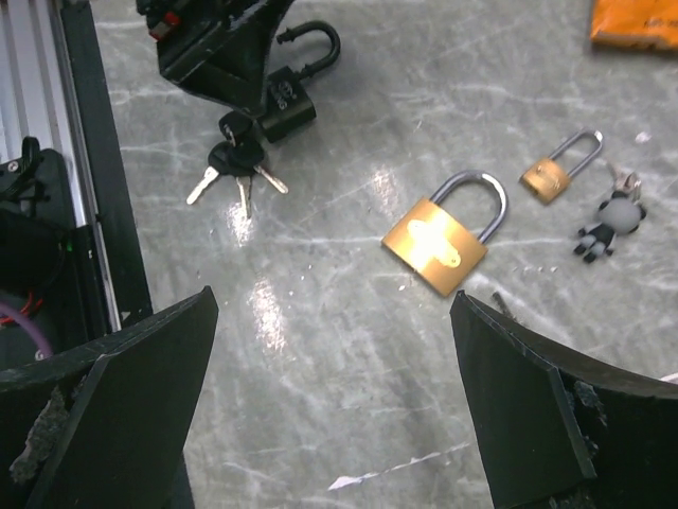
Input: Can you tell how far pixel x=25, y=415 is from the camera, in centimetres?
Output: approx. 6.3 cm
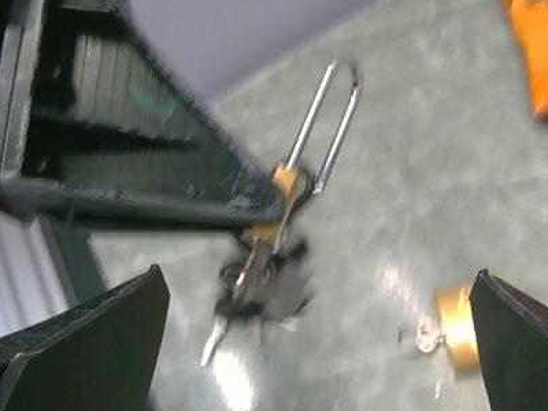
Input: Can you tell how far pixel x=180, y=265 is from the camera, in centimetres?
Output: approx. 52.7 cm
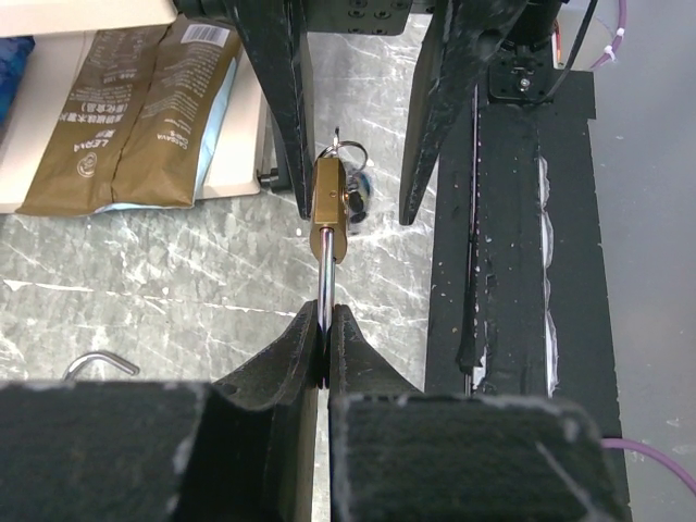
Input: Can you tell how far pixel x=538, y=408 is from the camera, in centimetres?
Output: approx. 3.5 cm
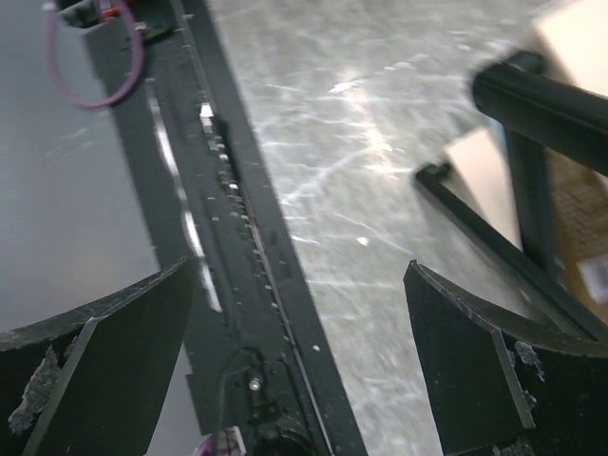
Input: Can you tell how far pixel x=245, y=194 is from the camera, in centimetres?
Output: approx. 43.0 cm
